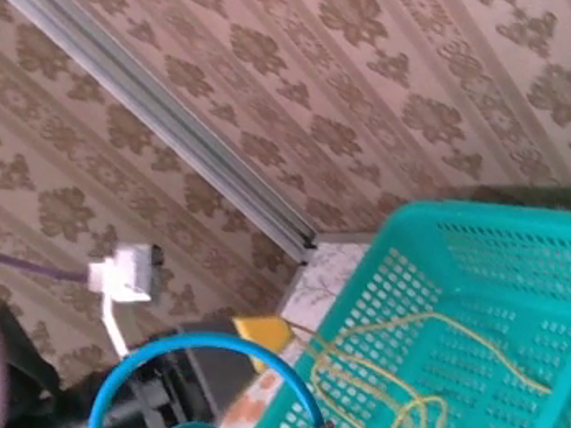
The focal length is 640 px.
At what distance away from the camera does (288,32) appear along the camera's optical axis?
24.38 inches

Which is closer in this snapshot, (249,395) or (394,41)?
(394,41)

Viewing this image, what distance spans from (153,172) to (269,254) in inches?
8.58

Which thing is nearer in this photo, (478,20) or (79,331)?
(478,20)

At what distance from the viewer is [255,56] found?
26.77 inches

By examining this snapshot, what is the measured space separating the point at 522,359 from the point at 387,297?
143 millimetres

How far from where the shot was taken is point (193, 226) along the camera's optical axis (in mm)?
888

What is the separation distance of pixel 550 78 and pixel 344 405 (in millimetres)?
353

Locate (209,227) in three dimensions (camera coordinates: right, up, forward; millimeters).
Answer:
(-105, -20, 902)

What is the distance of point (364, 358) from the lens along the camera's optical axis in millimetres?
637

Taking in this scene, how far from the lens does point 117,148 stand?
82.3 cm

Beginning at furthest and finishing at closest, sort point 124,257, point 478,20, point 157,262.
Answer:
point 478,20
point 157,262
point 124,257

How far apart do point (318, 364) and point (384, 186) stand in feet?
0.835

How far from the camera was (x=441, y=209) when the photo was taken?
612mm

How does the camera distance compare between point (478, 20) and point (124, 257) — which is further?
point (478, 20)

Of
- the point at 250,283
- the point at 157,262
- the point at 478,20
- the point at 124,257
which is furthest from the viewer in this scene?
the point at 250,283

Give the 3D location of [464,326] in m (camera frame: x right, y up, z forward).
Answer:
(0.171, -0.107, 0.604)

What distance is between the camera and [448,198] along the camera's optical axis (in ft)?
2.365

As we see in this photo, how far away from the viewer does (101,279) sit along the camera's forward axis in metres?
0.428

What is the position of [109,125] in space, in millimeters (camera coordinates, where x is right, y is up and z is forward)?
(-220, 110, 817)

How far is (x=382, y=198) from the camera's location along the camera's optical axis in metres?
0.794

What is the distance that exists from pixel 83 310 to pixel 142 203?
0.503 ft

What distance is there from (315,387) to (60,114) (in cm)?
44.6
